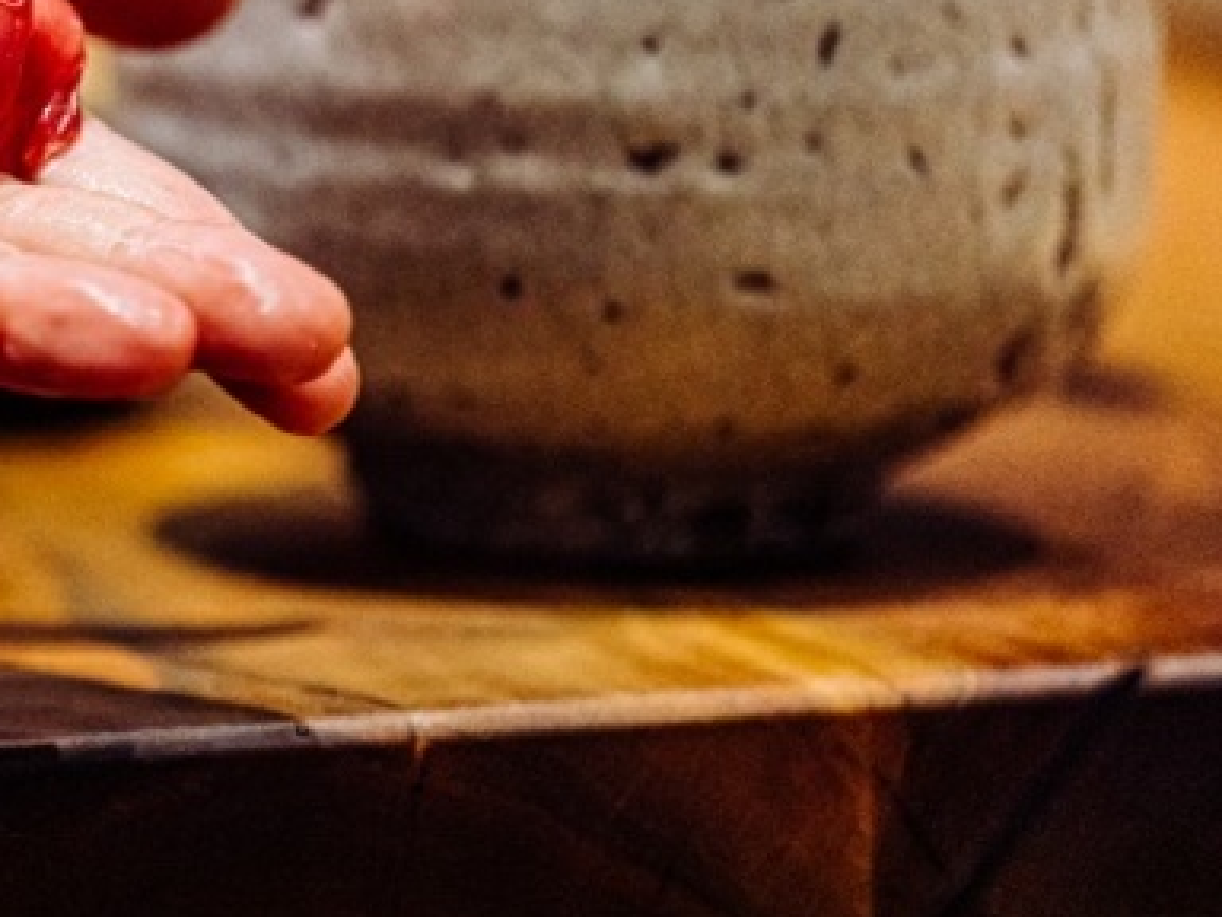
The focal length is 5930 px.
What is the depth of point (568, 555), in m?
0.786
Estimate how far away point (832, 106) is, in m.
0.755
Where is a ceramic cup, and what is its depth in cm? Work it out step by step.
Pixel: (673, 141)
Endpoints: (119, 113), (1140, 160)
Size in the image = sqrt((1140 - 119)^2 + (160 - 113)^2) = 1022 px
Actual size ≈ 13.2 cm
Depth = focal length * actual size / size in the image = 5930 * 13.2 / 1022 = 76.6 cm
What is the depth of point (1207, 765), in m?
0.730
